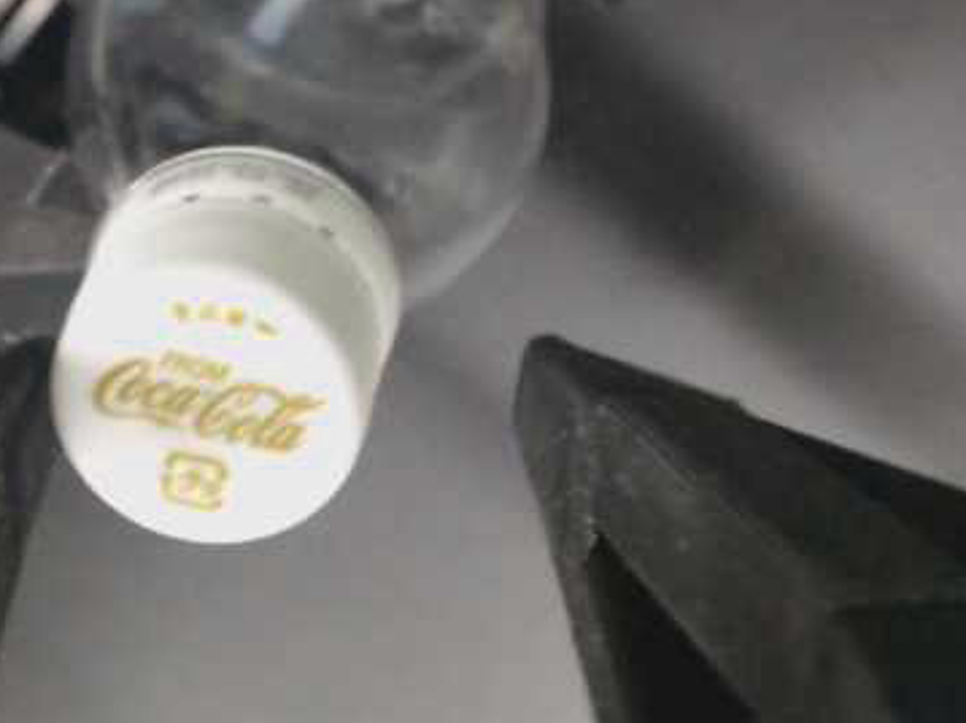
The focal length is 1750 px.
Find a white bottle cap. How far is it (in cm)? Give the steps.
Position in the image: (236, 311)
Endpoints: (167, 535), (281, 155)
Size in the image = sqrt((281 - 167)^2 + (535 - 155)^2) = 397 px
Real size: about 4.1 cm
Depth = focal length * real size / size in the image = 1750 * 4.1 / 397 = 18.1 cm
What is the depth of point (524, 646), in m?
0.418
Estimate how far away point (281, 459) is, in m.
0.171
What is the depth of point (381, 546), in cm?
41.1
